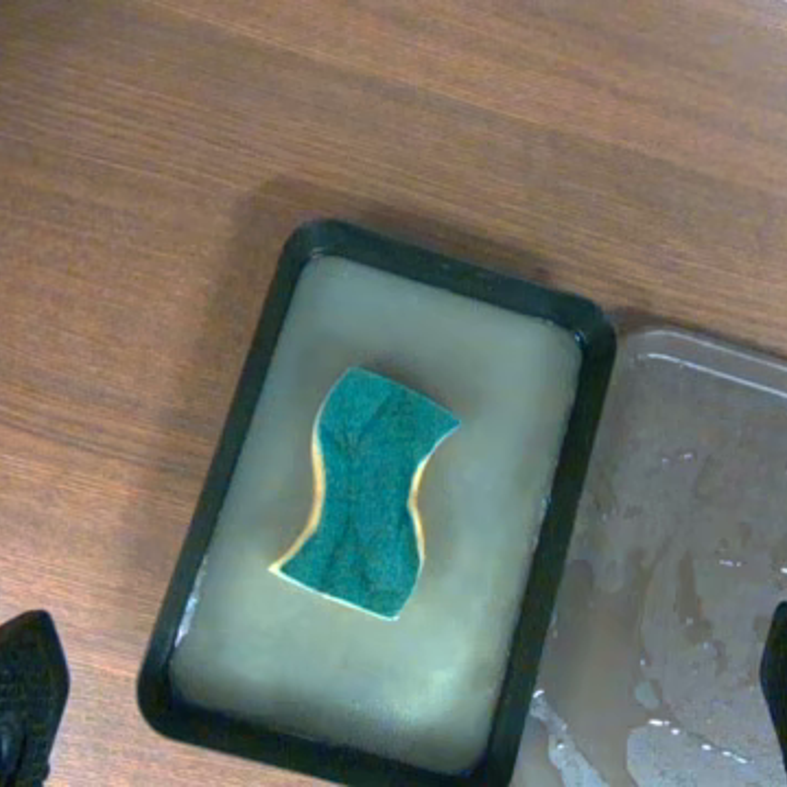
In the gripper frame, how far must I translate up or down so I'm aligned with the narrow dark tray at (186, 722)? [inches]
down by 9.0 inches

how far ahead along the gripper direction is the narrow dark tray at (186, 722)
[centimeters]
17.3 centimeters

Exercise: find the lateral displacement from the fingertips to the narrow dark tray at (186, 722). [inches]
left by 4.6 inches

